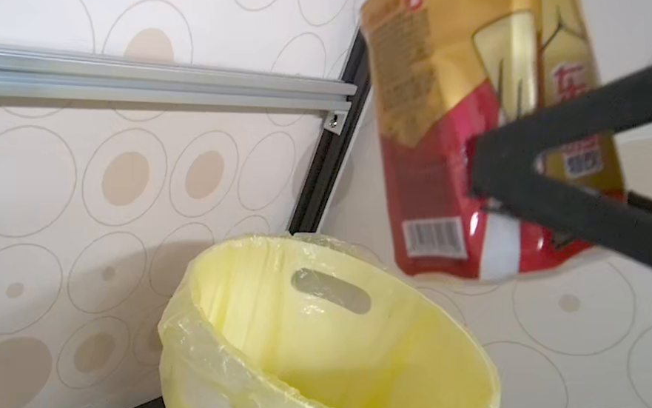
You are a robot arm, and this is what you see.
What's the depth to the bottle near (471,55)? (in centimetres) The depth is 16.5 centimetres.
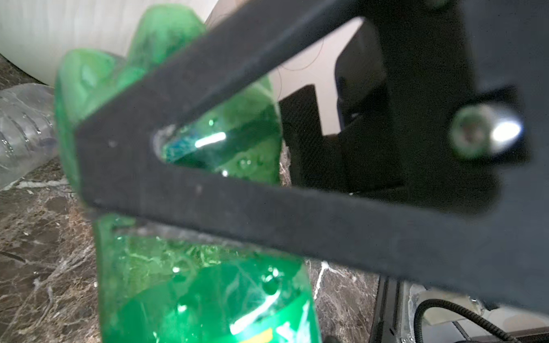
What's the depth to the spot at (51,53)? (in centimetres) The depth is 22.4 centimetres.
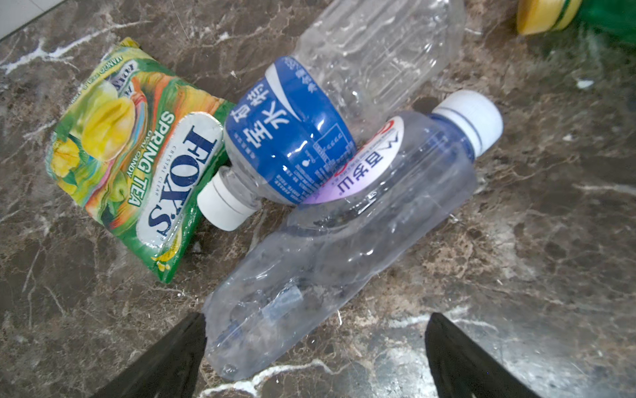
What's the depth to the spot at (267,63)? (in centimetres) The depth is 17.7 centimetres.
